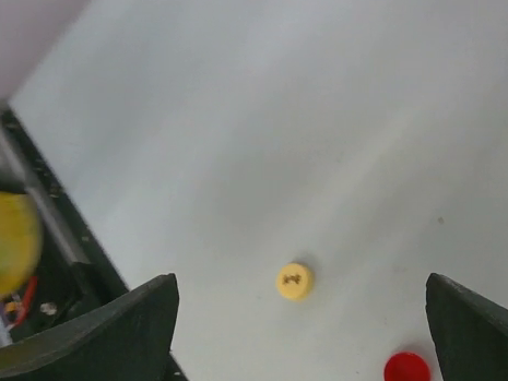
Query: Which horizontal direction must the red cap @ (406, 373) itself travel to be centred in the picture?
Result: Left.
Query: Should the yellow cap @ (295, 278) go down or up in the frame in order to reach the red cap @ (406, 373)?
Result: Down.
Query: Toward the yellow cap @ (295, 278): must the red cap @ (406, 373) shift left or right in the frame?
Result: Left.
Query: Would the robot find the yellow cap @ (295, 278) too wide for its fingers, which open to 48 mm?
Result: No.
